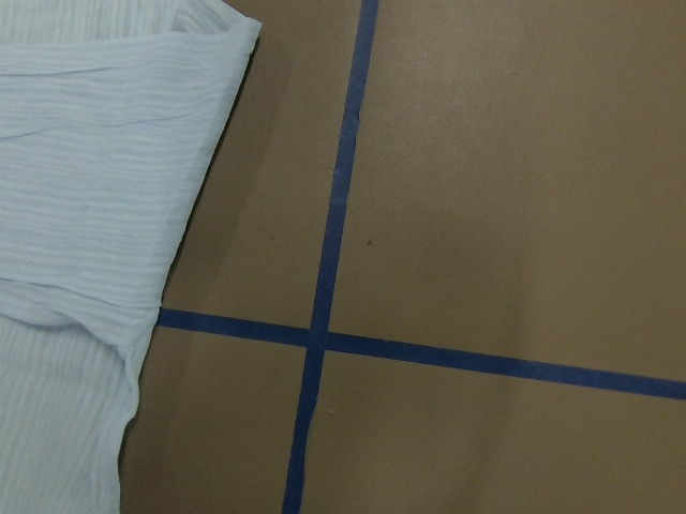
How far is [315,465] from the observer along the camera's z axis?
26.1cm

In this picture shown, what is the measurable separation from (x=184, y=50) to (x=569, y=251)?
245 millimetres

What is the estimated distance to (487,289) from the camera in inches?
10.69

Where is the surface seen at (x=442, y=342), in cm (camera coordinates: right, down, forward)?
(5.3, 4.7, 26.8)

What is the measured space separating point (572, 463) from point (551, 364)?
0.172 feet

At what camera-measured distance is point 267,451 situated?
262 mm

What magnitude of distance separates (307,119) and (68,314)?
0.545 ft

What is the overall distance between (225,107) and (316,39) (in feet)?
0.221

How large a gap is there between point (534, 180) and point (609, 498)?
0.175 m

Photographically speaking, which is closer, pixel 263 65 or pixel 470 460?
pixel 470 460

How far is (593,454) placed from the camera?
26.3cm

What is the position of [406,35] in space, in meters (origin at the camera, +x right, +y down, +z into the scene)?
(0.036, -0.127, 0.287)

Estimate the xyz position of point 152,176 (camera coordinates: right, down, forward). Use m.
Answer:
(-0.106, -0.044, 0.274)

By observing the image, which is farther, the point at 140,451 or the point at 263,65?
the point at 263,65

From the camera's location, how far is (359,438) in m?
0.263

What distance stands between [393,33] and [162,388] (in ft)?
0.778

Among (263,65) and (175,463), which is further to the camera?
(263,65)

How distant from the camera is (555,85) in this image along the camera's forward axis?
0.931ft

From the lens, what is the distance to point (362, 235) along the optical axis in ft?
0.901

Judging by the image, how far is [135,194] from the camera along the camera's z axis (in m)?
0.274

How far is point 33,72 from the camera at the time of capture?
284 mm
